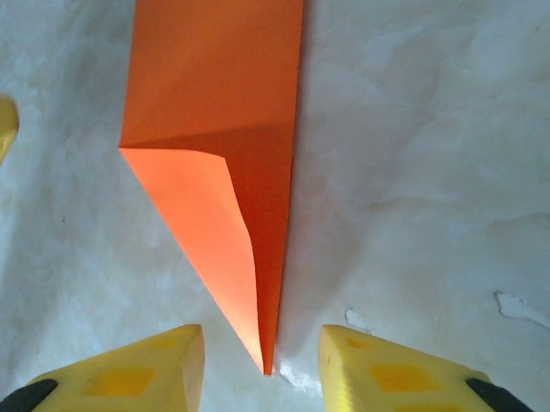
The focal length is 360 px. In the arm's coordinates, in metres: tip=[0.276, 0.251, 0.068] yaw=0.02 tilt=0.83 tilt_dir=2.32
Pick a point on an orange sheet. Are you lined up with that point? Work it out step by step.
Orange sheet: at (208, 138)
Spot straight below the gripper: (348, 313)
Error right in the image ≈ -0.062 m
Error up in the image ≈ 0.080 m
Image right, in the arm's axes = (cos(yaw), sin(yaw)) = (cos(0.02), sin(0.02)) = (1.000, 0.020)
Image up, in the arm's axes = (-sin(yaw), cos(yaw)) = (-0.020, 1.000)
Move = error right · image right + error up · image up = -0.062 · (1.000, 0.020) + 0.080 · (-0.020, 1.000) = (-0.064, 0.079) m
New position = tip + move = (0.276, 0.251) + (-0.064, 0.079) = (0.212, 0.330) m
Length of the move = √((-0.064)² + 0.079²) = 0.102 m
Lined up (within 0.02 m)? 0.102 ≥ 0.02, so no
